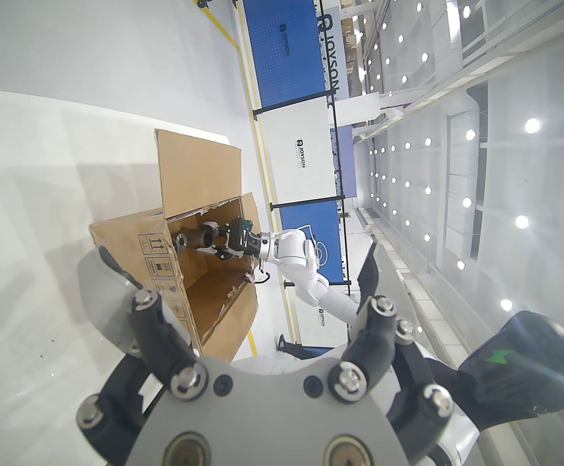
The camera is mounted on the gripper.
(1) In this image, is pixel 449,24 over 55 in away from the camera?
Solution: Yes
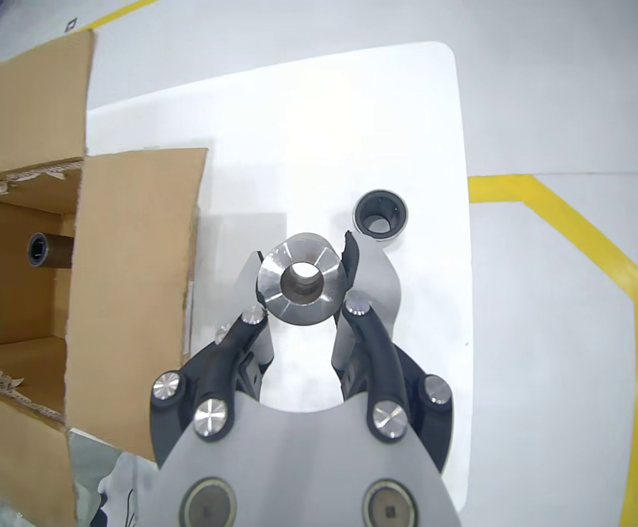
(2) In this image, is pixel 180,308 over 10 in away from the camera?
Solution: No
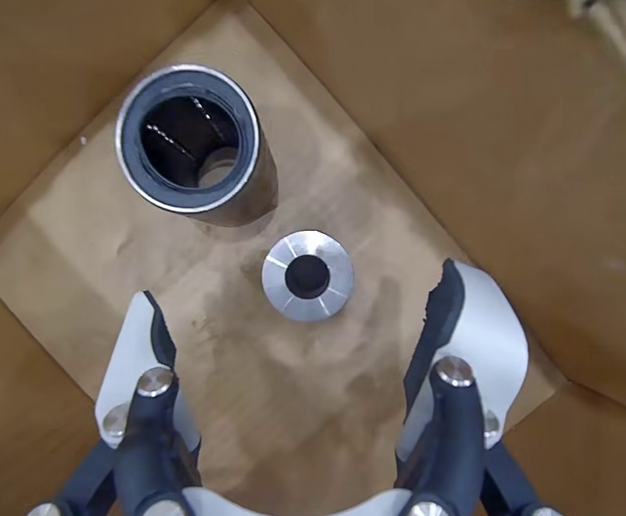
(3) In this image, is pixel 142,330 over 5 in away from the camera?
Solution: No
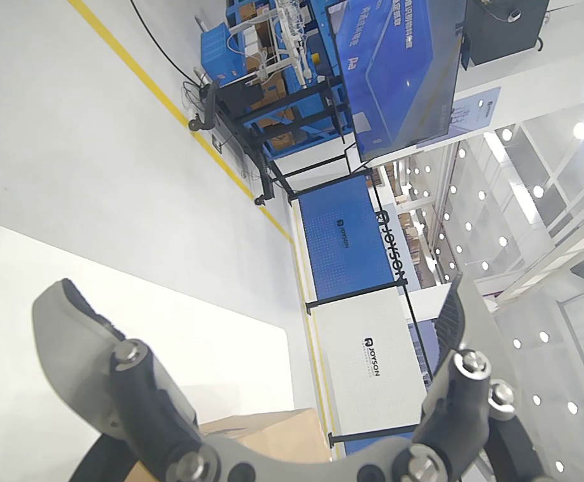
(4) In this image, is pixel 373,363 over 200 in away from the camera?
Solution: No
